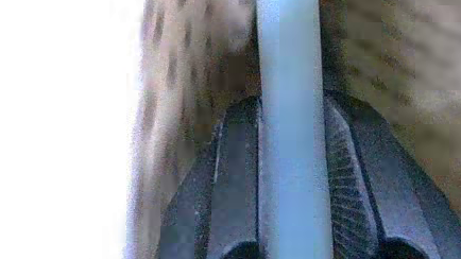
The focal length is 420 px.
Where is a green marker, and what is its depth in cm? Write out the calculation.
Pixel: (292, 85)
Edges: (260, 71), (322, 69)
Apparent size = sqrt((322 - 260)^2 + (71 - 69)^2) = 62 px
Real size ≈ 1.3 cm
Depth = focal length * real size / apparent size = 420 * 1.3 / 62 = 8.8 cm
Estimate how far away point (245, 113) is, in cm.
8.4
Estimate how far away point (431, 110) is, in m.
0.093
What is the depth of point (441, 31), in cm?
8.9
